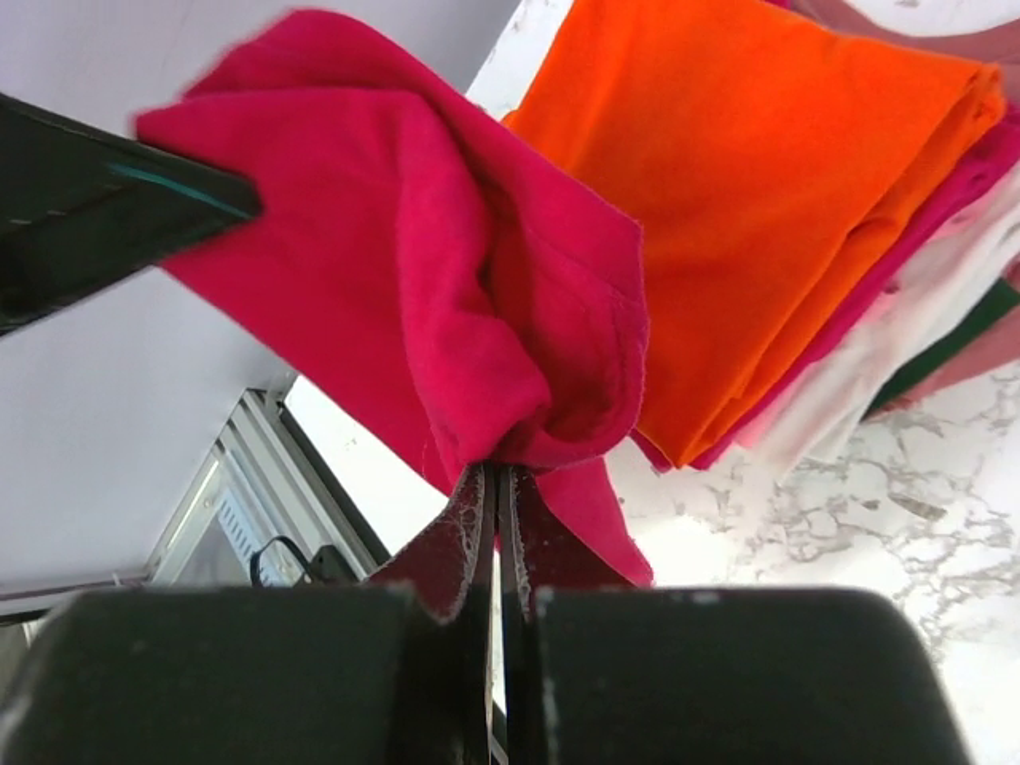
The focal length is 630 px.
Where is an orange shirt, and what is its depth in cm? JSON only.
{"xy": [773, 147], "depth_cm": 28.3}
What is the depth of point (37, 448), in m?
0.58
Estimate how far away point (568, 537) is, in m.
0.09
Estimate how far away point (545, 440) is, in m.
0.13
